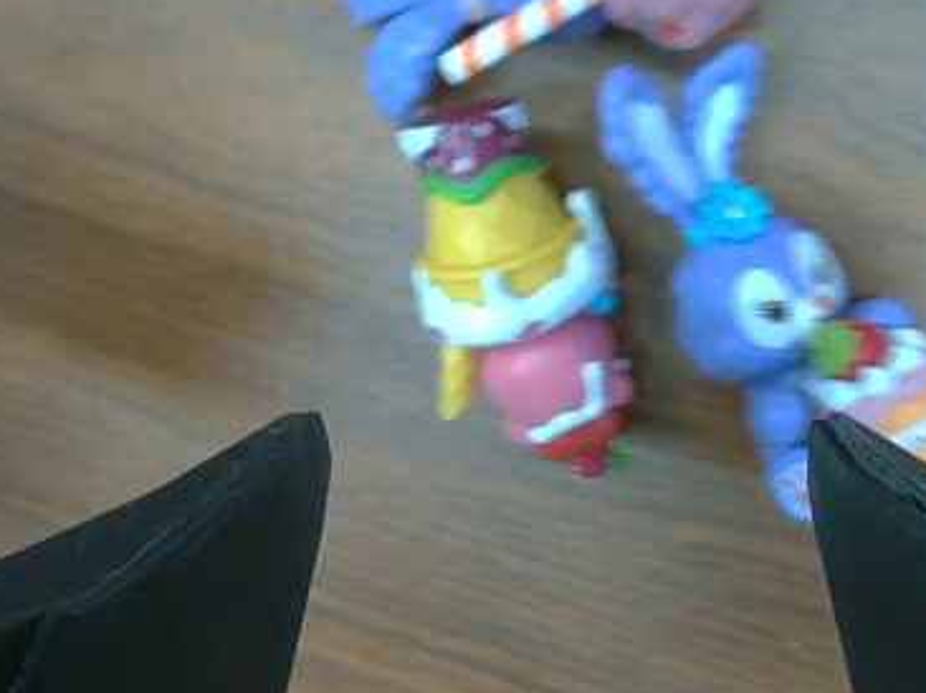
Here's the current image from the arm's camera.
Q1. Distance of the small toys at column 514, row 299 from the lens? A rough figure will do. Say it as you would aloud.
A1. One hundred ninety millimetres

Q2. Please report the left/right offset of the small toys at column 514, row 299 from the gripper. A rough figure will do. Say it as you would aloud.
A2. Left: nine millimetres

